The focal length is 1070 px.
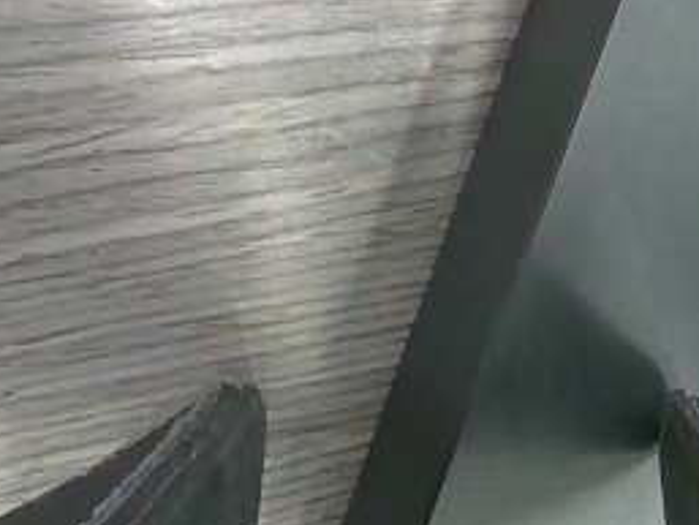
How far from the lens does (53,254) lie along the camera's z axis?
0.143 metres

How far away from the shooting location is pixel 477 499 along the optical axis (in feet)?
0.463

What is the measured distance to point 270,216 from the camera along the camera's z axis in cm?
15.0

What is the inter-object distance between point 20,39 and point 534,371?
76mm

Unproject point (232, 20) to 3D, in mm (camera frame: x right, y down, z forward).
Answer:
(-15, -31, 142)

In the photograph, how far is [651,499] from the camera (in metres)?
0.150

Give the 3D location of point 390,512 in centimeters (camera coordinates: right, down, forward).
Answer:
(0.6, 3.5, 15.0)

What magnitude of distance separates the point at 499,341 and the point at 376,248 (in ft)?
0.090

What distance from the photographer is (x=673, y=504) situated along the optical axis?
13.6 centimetres

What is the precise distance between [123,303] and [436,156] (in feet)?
0.157

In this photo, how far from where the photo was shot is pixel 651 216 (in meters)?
0.139

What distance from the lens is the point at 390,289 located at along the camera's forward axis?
15.8 cm

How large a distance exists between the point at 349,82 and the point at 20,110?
4.2cm

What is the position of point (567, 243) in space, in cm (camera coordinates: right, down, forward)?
(2.8, -0.2, 13.6)

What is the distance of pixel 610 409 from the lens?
144mm

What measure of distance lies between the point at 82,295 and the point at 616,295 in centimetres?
7.0

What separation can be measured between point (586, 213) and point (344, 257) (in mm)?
37

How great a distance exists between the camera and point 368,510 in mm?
156
